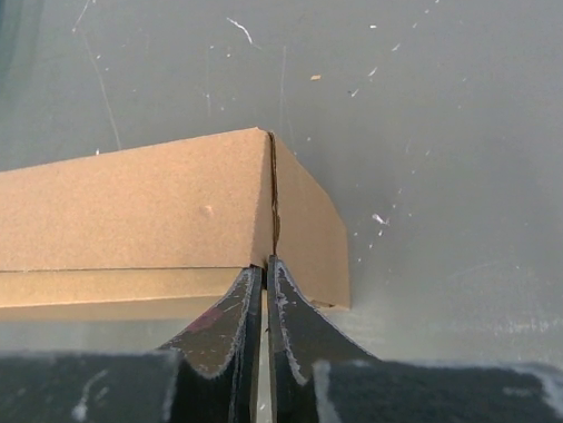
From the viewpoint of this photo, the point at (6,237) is eighteen centimetres away.
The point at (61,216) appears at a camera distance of eighteen centimetres.
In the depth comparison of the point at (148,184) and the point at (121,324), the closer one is the point at (148,184).
